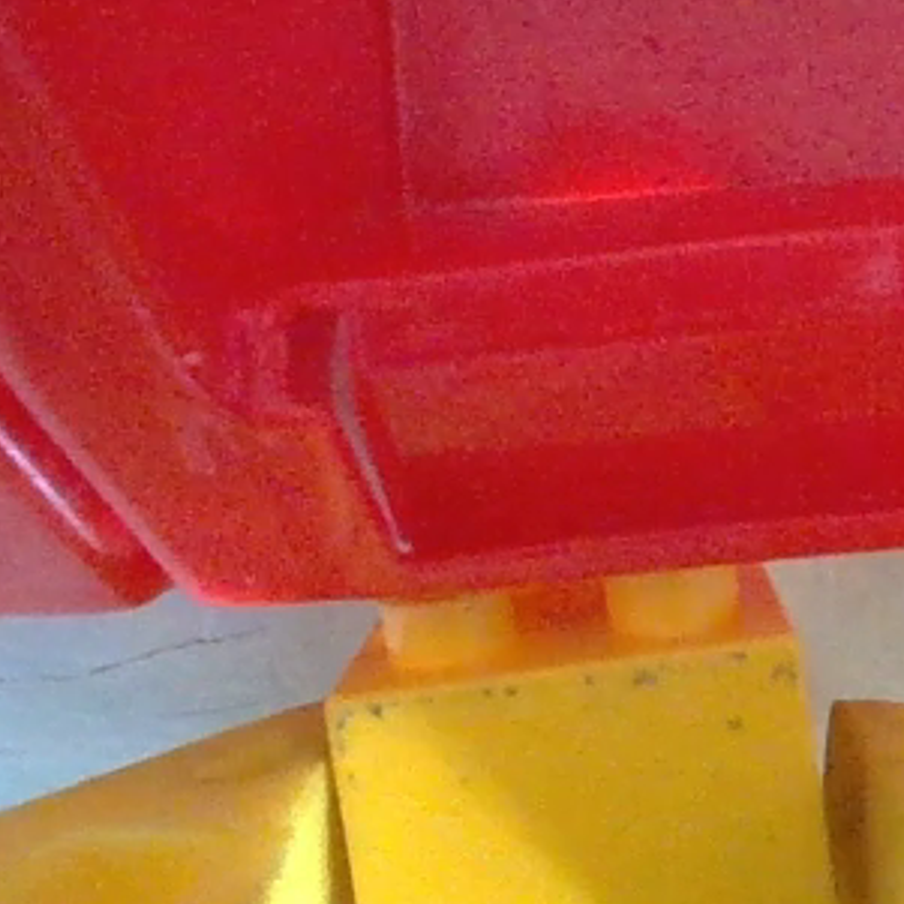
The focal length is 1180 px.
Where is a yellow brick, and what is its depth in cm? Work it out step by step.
Location: (578, 860)
Edges: (349, 855), (820, 797)
Size in the image = sqrt((820 - 349)^2 + (855 - 797)^2) = 475 px
True size ≈ 3.1 cm
Distance = focal length * true size / size in the image = 1180 * 3.1 / 475 = 7.7 cm
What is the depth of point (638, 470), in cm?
6.9
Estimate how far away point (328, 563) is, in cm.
7.1
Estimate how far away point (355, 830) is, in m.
0.076
